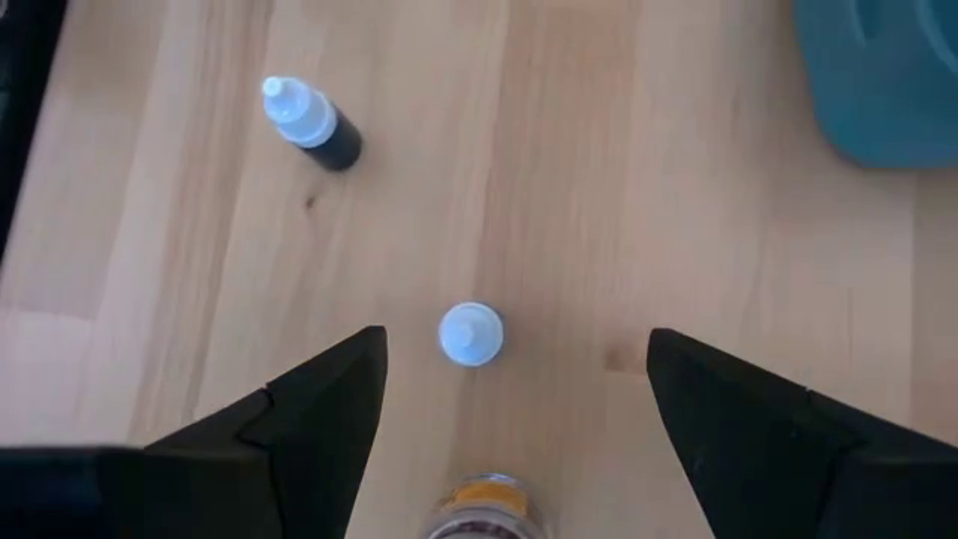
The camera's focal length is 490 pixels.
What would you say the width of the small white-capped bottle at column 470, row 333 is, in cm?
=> That'd be about 1.8 cm.
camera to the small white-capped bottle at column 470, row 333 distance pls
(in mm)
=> The depth is 127 mm.
